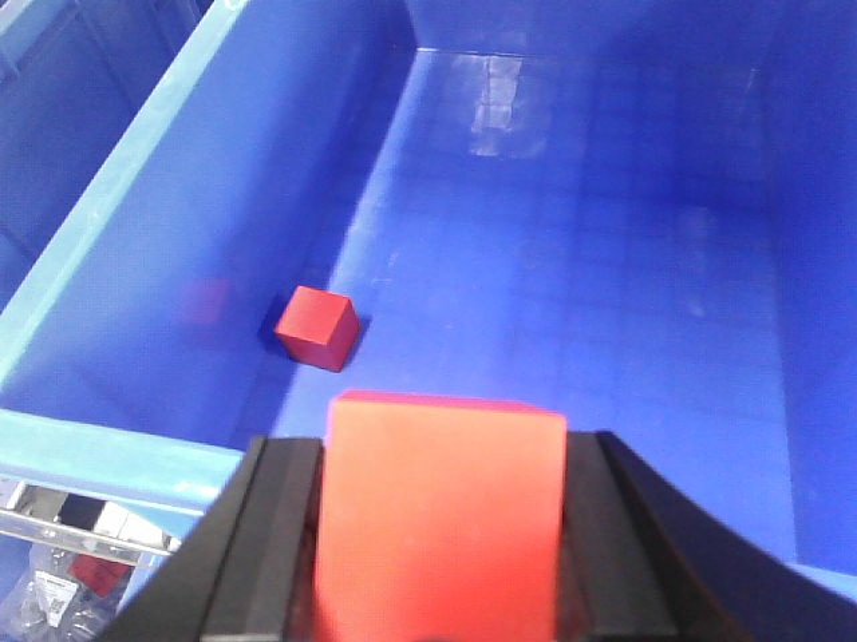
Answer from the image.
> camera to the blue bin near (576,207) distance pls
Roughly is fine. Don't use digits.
Forty-eight centimetres
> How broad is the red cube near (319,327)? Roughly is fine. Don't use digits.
Five centimetres
